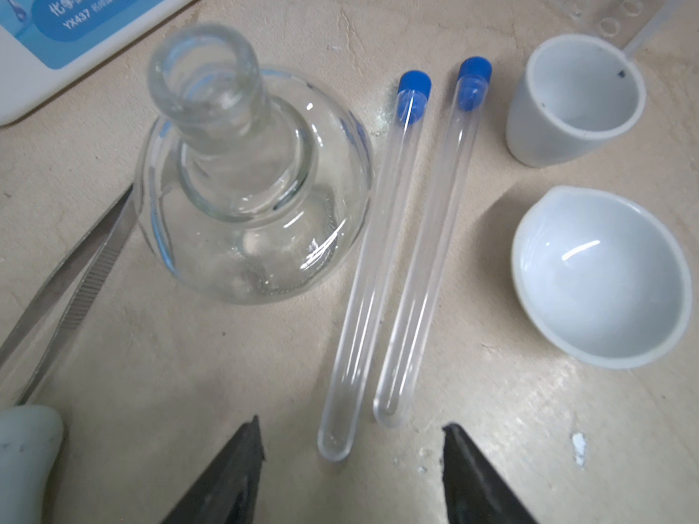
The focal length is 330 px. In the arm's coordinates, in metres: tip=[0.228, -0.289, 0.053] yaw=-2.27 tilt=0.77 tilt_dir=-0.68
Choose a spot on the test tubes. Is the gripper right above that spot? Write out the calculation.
Test tubes: pixel (375, 267)
Where the gripper would land: (350, 422)
Gap right in the image: about 0.012 m
Gap up in the image: about 0.060 m
Image right, in the arm's axes = (cos(yaw), sin(yaw)) = (cos(-2.27), sin(-2.27)) = (-0.644, -0.765)
Image up, in the arm's axes = (-sin(yaw), cos(yaw)) = (0.765, -0.644)
Move = gap right * image right + gap up * image up = 0.012 * (-0.644, -0.765) + 0.060 * (0.765, -0.644) = (0.038, -0.048) m
Goal = tip + move = (0.228, -0.289) + (0.038, -0.048) = (0.266, -0.337) m
Distance to move = sqrt(0.038^2 + (-0.048)^2) = 0.061 m
Lined up (within 0.02 m)? 0.061 >= 0.02, so no
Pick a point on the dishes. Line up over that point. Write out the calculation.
Dishes: pixel (601, 277)
Where the gripper would land: (350, 422)
Gap right in the image: about 0.105 m
Gap up in the image: about 0.053 m
Image right, in the arm's axes = (cos(yaw), sin(yaw)) = (cos(-2.27), sin(-2.27)) = (-0.644, -0.765)
Image up, in the arm's axes = (-sin(yaw), cos(yaw)) = (0.765, -0.644)
Move = gap right * image right + gap up * image up = 0.105 * (-0.644, -0.765) + 0.053 * (0.765, -0.644) = (-0.027, -0.114) m
Goal = tip + move = (0.228, -0.289) + (-0.027, -0.114) = (0.201, -0.403) m
Distance to move = sqrt((-0.027)^2 + (-0.114)^2) = 0.117 m
Lined up before the move (within 0.02 m)? 0.117 >= 0.02, so no
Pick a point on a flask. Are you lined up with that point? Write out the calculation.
Flask: pixel (250, 190)
Where the gripper would land: (350, 422)
Gap right in the image: about -0.026 m
Gap up in the image: about 0.064 m
Image right, in the arm's axes = (cos(yaw), sin(yaw)) = (cos(-2.27), sin(-2.27)) = (-0.644, -0.765)
Image up, in the arm's axes = (-sin(yaw), cos(yaw)) = (0.765, -0.644)
Move = gap right * image right + gap up * image up = -0.026 * (-0.644, -0.765) + 0.064 * (0.765, -0.644) = (0.066, -0.021) m
Goal = tip + move = (0.228, -0.289) + (0.066, -0.021) = (0.294, -0.310) m
Distance to move = sqrt(0.066^2 + (-0.021)^2) = 0.069 m
Lined up (within 0.02 m)? 0.069 >= 0.02, so no
